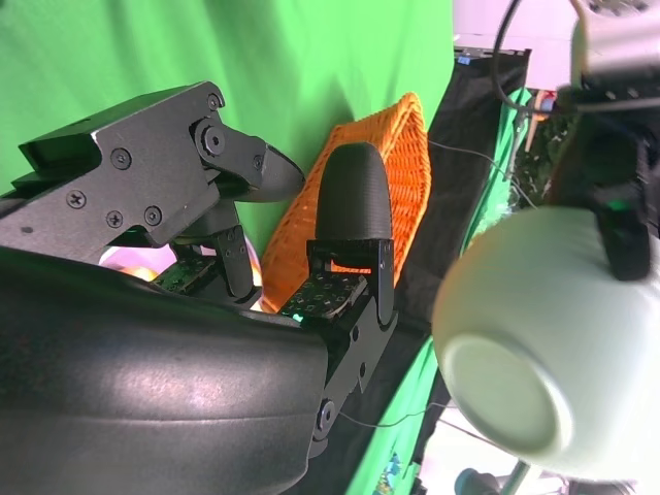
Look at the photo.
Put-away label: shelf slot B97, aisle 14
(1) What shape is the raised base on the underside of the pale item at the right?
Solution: Round, like a ring
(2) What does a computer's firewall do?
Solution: Filters network traffic to block unwanted connections
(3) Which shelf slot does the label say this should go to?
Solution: B97
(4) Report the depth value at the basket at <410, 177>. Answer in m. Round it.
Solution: 0.52
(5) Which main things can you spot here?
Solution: Black grippers, orange basket, pale bowl, green cloth, cables
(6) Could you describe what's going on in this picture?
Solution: A black robotic gripper reaches over a bright green cloth, with an orange woven basket just beyond its fingers. On the right, a pale bowl is held up by another dark, blurry gripper. Black cloth, cables and some clutter fill the background.
